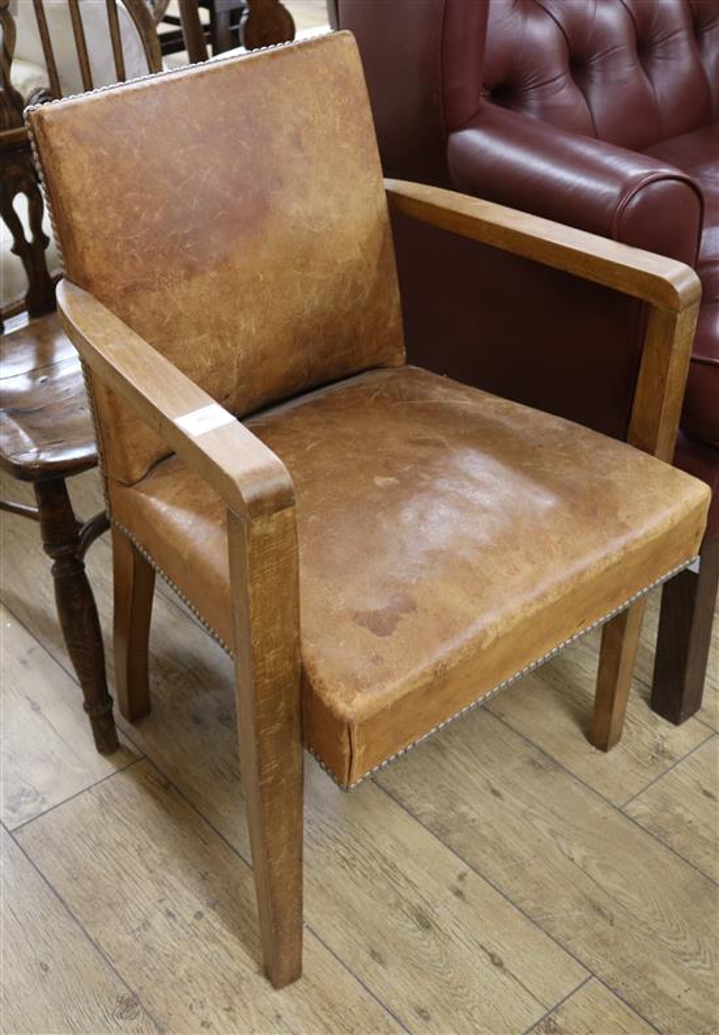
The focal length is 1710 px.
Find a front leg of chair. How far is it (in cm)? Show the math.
Pixel: (271, 723)
Endpoints: (259, 519), (283, 985)
Size in the image = sqrt((283 - 259)**2 + (985 - 519)**2) = 467 px
Real size ~ 48.8 cm
Distance from the camera = focal length * real size / size in the image = 1710 * 48.8 / 467 = 178.7 cm
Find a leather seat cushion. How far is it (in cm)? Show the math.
Pixel: (429, 545)
Endpoints: (167, 571), (701, 519)
Size in the image = sqrt((701 - 167)**2 + (571 - 519)**2) = 537 px
Real size ~ 59.7 cm
Distance from the camera = focal length * real size / size in the image = 1710 * 59.7 / 537 = 190.1 cm
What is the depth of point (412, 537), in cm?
187.1
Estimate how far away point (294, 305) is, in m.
2.055
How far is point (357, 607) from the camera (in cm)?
179.4
